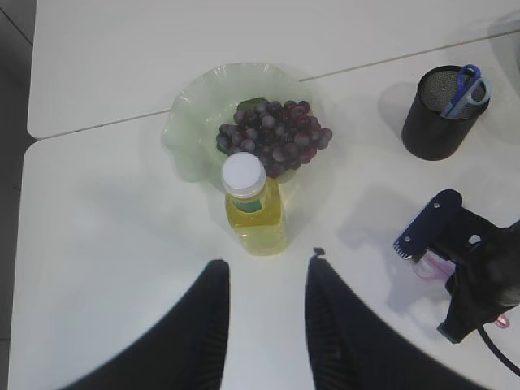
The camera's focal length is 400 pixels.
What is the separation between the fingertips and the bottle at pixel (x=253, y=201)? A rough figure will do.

27 cm.

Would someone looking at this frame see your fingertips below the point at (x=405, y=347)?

No.

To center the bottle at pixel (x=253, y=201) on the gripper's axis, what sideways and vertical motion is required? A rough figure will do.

1 cm to the left, then 8 cm down.

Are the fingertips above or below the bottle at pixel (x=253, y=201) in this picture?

Below.

